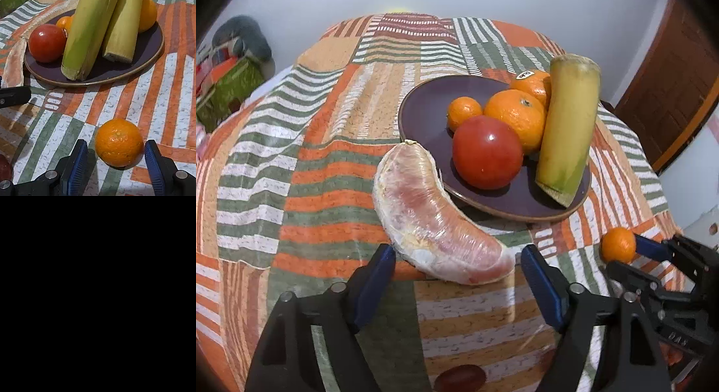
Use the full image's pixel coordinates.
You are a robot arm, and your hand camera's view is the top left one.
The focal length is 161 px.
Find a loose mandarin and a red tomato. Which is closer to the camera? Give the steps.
Loose mandarin: at (118, 142), depth ≈ 11.0 cm
Red tomato: at (46, 42), depth ≈ 16.0 cm
Comparison: 11.0 < 16.0
Closer: loose mandarin
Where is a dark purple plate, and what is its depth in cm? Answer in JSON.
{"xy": [145, 56], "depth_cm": 16.9}
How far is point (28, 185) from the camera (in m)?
0.067
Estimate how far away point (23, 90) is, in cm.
14.2
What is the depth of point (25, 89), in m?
0.144
